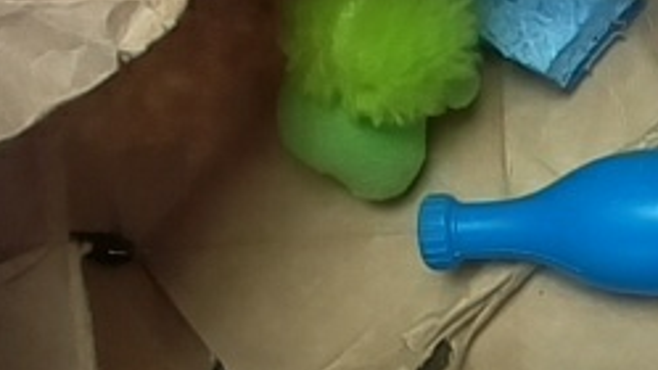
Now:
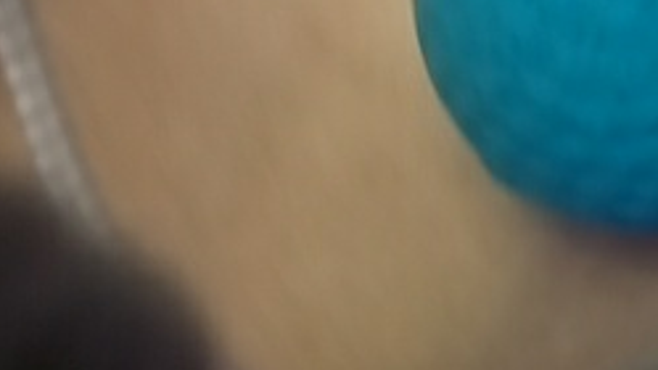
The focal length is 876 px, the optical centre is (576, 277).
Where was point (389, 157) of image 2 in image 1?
out of view
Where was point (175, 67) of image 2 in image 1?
out of view
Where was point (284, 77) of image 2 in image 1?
out of view
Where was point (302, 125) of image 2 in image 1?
out of view
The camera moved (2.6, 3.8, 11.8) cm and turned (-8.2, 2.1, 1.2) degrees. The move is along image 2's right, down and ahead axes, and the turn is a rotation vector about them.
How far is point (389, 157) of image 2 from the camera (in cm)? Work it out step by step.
In image 1: out of view, so can't triangulate
Depth by eye: about 10.7 cm
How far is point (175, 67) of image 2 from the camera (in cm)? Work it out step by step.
In image 1: out of view, so can't triangulate
Depth by eye: about 10.8 cm
